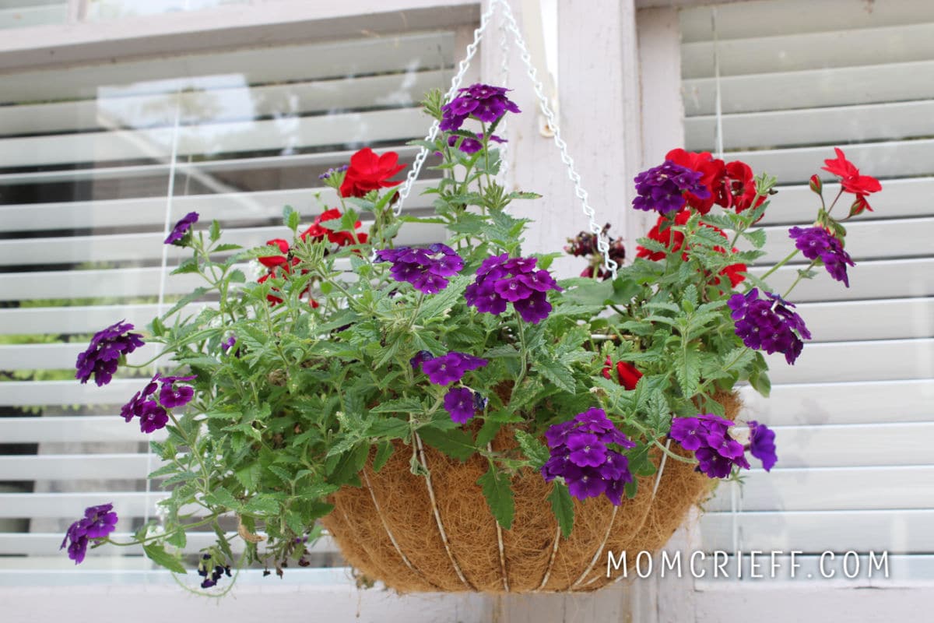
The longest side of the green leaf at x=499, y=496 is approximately 0.048 metres.
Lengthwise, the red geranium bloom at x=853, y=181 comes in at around 0.056 metres.
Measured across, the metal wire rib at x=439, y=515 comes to 0.003 metres.
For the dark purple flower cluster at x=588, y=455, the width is 0.064 metres.
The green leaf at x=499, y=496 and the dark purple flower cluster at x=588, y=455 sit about 0.122 metres from each other.
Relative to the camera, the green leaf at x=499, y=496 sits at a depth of 0.988 metres.
